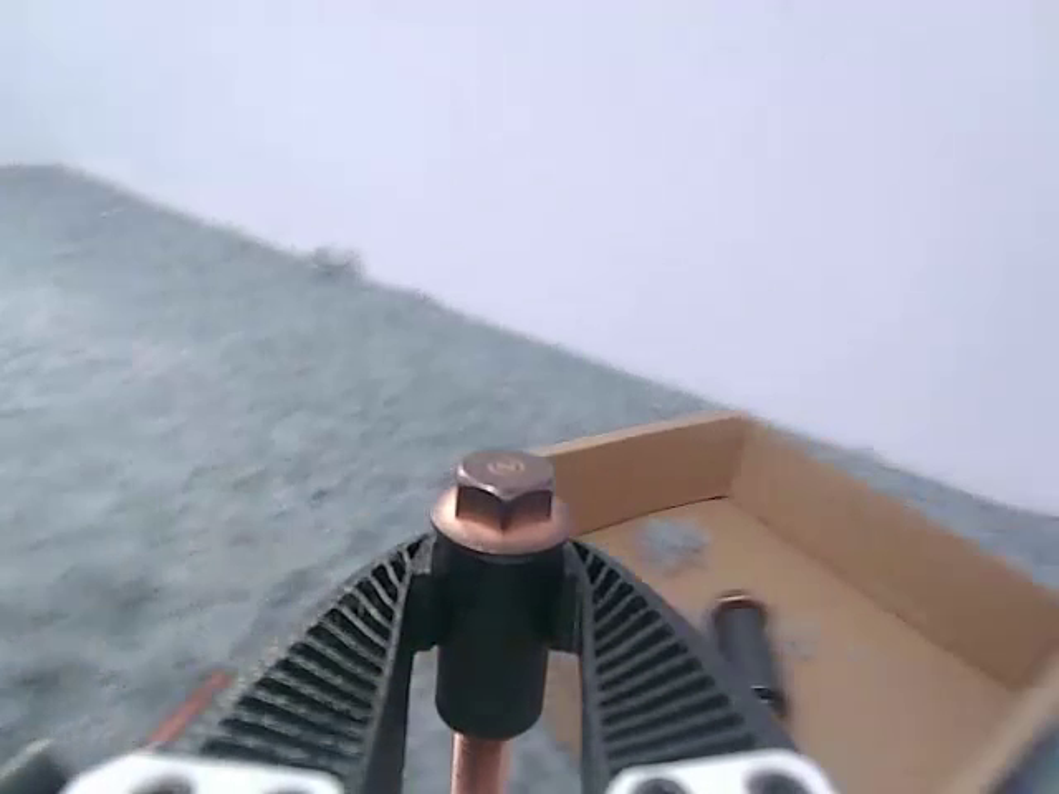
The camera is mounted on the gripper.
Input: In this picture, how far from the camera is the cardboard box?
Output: Roughly 25.0 cm
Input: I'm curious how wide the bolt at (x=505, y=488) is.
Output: Roughly 1.4 cm
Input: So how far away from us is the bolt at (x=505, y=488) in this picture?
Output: Roughly 10.6 cm
